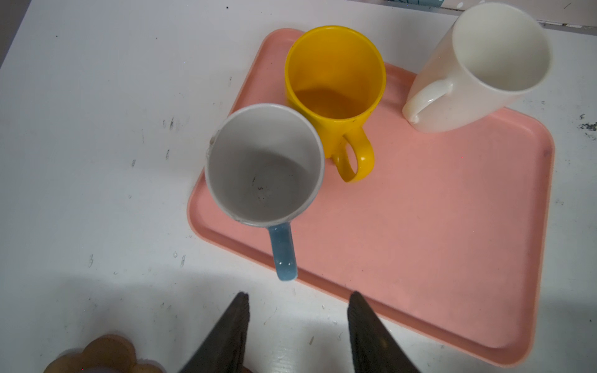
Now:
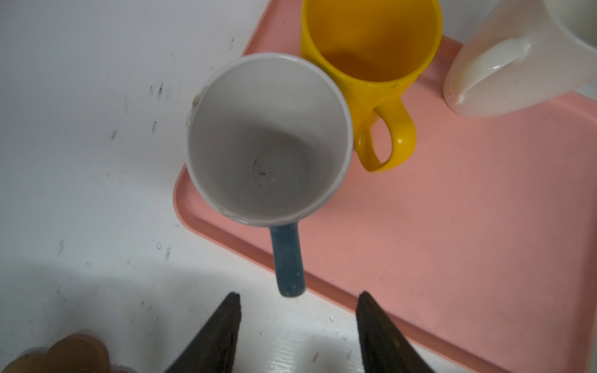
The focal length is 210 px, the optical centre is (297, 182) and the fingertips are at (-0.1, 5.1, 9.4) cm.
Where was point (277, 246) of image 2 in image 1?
[274, 243]
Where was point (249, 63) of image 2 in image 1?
[249, 111]
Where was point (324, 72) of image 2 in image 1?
[301, 115]
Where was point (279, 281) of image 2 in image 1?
[278, 272]
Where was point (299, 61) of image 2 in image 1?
[284, 108]
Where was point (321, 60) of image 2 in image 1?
[299, 104]
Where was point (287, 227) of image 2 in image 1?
[281, 227]
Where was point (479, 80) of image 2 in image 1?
[422, 108]
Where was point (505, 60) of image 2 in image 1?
[436, 95]
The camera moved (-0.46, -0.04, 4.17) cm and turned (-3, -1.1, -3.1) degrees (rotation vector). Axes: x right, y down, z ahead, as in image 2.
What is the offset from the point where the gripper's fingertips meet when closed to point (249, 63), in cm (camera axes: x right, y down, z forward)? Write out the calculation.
Match in image 1: (249, 111)
Lens distortion: small
With the camera's turn undone = (249, 111) rotated by (3, 1.1, 3.1) degrees = (257, 96)
Shift in y = 96 - 63 = 33 px
Pixels from centre = 96 - 182 = -86 px
Depth = (focal length × move down - pixels from centre × move ahead) / shift = (210 × (-0.04) - (-86) × 4.17) / 33 = (-8.4 - (-358.62)) / 33 = 350.22 / 33 = 10.6 cm
Right of the camera ≈ -2.4 cm
Down from the camera ≈ -5.6 cm
Offset = (right, down, depth) - fingertips = (-2.4, -5.6, 10.6) - (-0.1, 5.1, 9.4) = (-2.3, -10.7, 1.2) cm
Between the fingers? no
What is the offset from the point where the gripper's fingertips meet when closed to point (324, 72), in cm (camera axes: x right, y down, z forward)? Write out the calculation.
Match in image 1: (301, 115)
Lens distortion: small
With the camera's turn undone = (301, 115) rotated by (3, 1.1, 3.1) degrees = (309, 103)
Shift in y = 103 - 72 = 31 px
Pixels from centre = 103 - 182 = -79 px
Depth = (focal length × move down - pixels from centre × move ahead) / shift = (210 × (-0.04) - (-79) × 4.17) / 31 = (-8.4 - (-329.43)) / 31 = 321.03 / 31 = 10.4 cm
Right of the camera ≈ 1.3 cm
Down from the camera ≈ -5.1 cm
Offset = (right, down, depth) - fingertips = (1.3, -5.1, 10.4) - (-0.1, 5.1, 9.4) = (1.4, -10.2, 1.0) cm
Between the fingers? no
